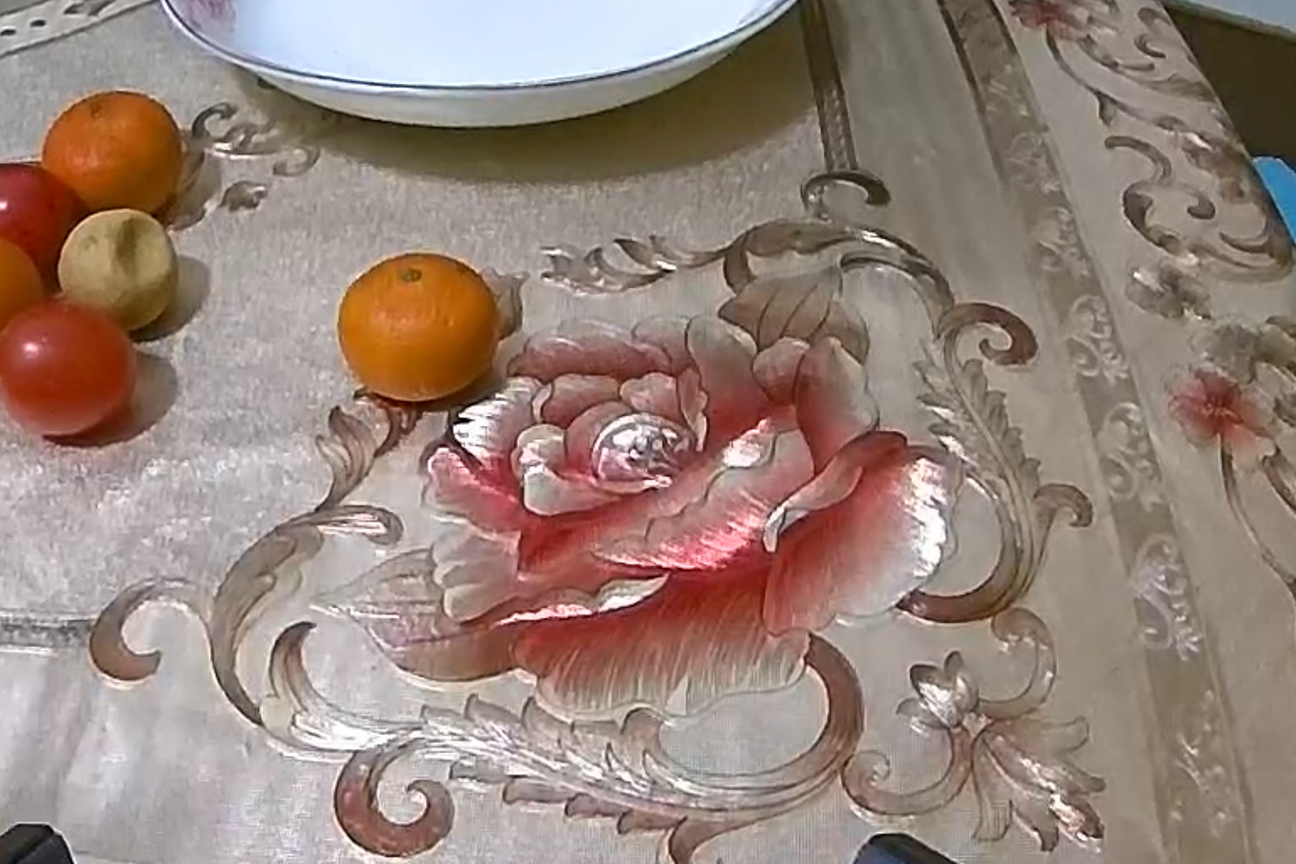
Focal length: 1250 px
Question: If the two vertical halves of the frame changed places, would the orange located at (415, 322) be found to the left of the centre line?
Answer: no

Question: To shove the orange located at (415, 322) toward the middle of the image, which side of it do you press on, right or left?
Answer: left

